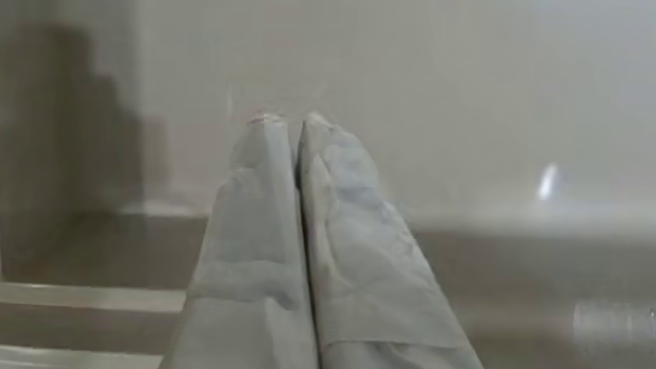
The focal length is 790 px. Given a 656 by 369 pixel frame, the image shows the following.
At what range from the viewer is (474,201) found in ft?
2.148

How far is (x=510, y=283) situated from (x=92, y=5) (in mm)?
385

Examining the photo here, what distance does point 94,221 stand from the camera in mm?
643

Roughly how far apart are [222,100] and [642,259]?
13.24 inches

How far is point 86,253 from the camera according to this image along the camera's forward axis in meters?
0.569

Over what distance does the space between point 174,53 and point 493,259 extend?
29.5cm

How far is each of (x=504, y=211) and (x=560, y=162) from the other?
5.7 centimetres

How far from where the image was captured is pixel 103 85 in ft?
2.101

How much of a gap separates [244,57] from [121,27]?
0.104 metres

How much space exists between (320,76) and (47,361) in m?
0.306

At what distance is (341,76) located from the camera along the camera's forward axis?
2.079ft

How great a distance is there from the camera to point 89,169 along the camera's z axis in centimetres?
65.8

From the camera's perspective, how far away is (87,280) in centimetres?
52.4

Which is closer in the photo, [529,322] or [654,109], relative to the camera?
[529,322]

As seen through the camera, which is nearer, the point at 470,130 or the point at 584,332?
the point at 584,332

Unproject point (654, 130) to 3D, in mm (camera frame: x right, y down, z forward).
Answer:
(245, -41, 637)

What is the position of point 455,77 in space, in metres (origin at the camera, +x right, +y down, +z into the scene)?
(0.096, -0.083, 0.631)

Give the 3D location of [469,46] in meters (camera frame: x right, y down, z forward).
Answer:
(0.106, -0.106, 0.625)

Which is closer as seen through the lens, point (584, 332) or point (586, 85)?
point (584, 332)

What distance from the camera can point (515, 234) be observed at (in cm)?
63.9

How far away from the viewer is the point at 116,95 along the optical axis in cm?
64.3
